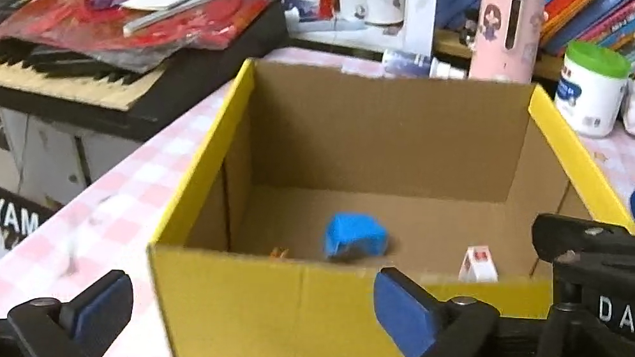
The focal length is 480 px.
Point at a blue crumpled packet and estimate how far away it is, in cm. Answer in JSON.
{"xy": [355, 235], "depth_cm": 33.0}
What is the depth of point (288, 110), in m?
0.379
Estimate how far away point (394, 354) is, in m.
0.206
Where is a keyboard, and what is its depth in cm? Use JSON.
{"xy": [9, 76], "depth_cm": 64.4}
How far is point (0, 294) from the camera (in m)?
0.312
